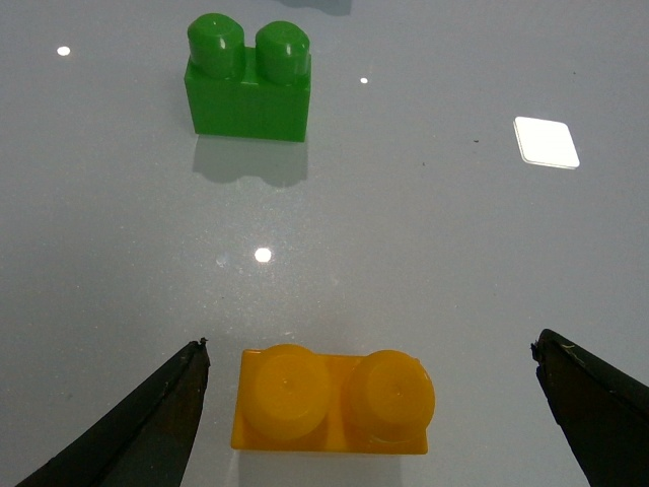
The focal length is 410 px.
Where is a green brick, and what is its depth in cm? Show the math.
Pixel: (246, 91)
Opposite edges: (185, 72), (310, 81)
Apparent size = sqrt((310 - 185)^2 + (81 - 72)^2) = 125 px
Physical size: about 6.2 cm
Distance = focal length * physical size / apparent size = 410 * 6.2 / 125 = 20.3 cm
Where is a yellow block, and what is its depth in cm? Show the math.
Pixel: (302, 401)
Opposite edges: (238, 395), (434, 404)
Apparent size = sqrt((434 - 238)^2 + (404 - 395)^2) = 196 px
Physical size: about 5.7 cm
Distance = focal length * physical size / apparent size = 410 * 5.7 / 196 = 11.9 cm
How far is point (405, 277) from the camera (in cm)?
20.9
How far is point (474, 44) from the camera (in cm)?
32.1
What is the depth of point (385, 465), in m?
0.163
